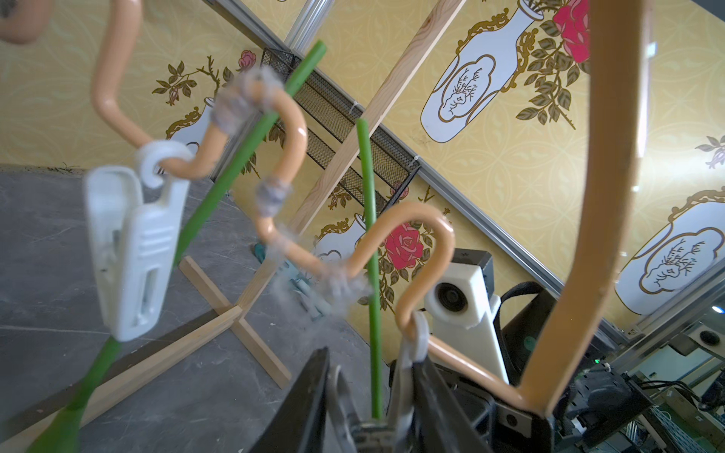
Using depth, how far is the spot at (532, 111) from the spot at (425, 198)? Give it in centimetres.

29.2

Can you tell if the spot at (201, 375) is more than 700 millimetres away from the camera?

No

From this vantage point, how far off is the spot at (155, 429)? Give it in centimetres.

28.2

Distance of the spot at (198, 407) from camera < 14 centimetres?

No

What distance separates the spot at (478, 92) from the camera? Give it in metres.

0.592

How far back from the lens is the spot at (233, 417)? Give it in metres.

0.337

